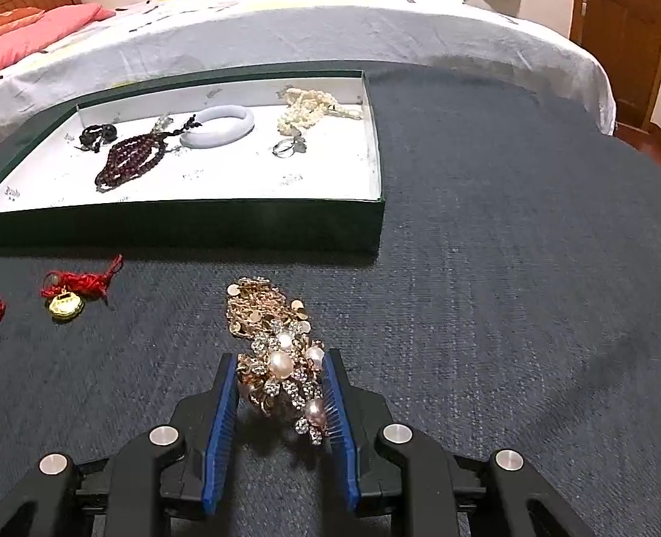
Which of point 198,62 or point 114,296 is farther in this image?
point 198,62

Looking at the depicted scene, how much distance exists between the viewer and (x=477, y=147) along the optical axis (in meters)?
0.295

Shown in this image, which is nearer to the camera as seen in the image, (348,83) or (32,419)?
(32,419)

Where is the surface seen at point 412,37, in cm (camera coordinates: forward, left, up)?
(46.0, -13.0, 33.3)

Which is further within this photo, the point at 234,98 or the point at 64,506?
the point at 234,98

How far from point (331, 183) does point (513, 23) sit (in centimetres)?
55.2

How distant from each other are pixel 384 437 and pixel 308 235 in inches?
5.11

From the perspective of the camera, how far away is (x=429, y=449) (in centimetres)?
7.1

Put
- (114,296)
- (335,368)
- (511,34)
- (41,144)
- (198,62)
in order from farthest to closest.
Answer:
(198,62)
(511,34)
(41,144)
(114,296)
(335,368)

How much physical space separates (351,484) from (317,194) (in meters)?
0.192

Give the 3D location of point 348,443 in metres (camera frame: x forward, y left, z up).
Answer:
(0.074, -0.005, -0.037)

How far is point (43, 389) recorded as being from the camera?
0.452 ft

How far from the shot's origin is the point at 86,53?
0.500 metres

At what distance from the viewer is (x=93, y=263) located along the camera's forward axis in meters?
0.198

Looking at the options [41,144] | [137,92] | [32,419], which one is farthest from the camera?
[137,92]

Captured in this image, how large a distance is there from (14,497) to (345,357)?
134 millimetres

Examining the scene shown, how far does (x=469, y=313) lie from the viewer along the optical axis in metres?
0.174

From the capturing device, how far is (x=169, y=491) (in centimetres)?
5.7

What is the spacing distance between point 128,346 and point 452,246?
18.1 centimetres

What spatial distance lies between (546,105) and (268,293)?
46.6 cm

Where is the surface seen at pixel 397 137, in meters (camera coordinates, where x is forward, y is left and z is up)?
(0.300, -0.059, 0.111)

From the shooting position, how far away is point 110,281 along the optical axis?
187 millimetres

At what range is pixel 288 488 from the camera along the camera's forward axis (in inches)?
4.69
